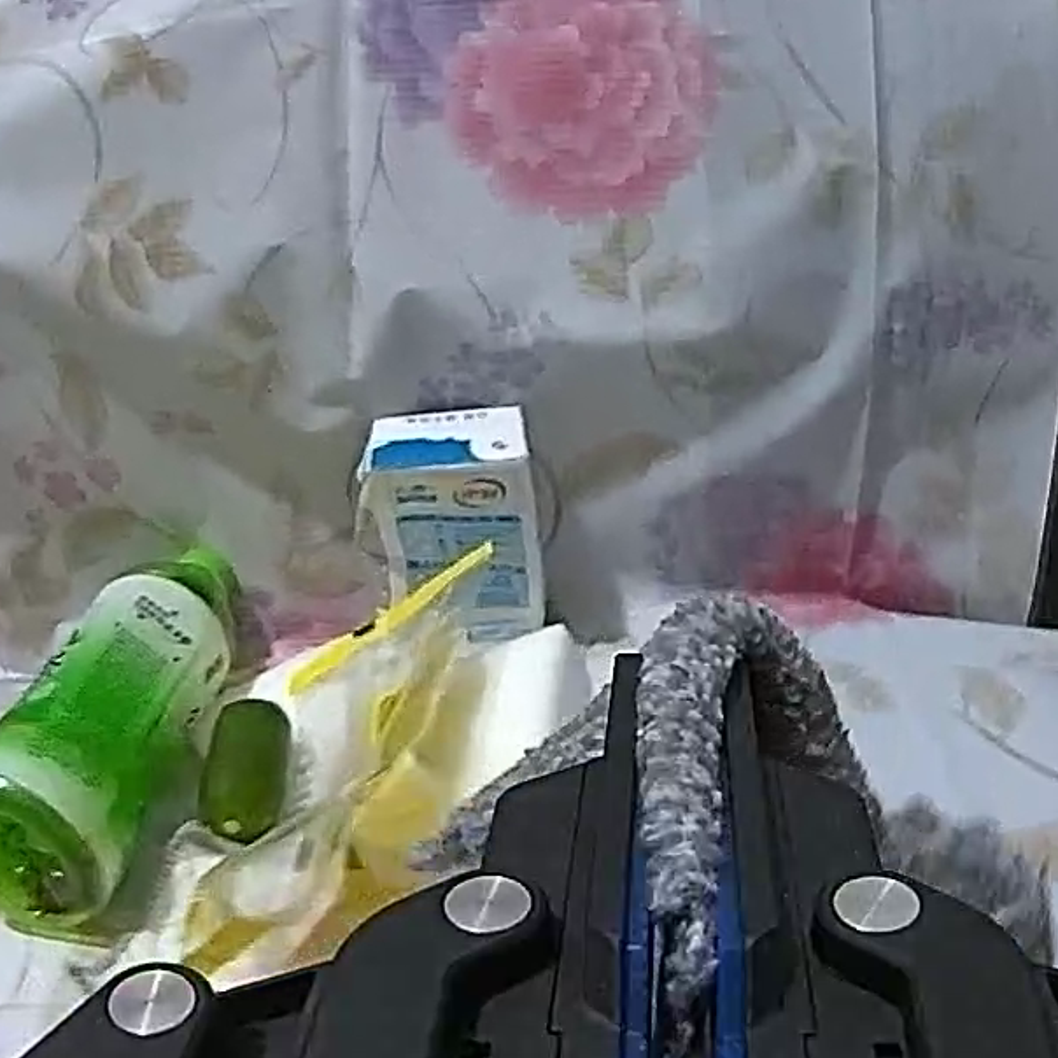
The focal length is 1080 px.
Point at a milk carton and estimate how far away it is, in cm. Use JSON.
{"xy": [442, 482], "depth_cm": 42.2}
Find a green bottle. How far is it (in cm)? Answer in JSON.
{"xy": [51, 790], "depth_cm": 28.2}
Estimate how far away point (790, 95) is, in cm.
41.5
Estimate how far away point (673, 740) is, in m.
0.098
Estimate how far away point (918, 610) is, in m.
0.488
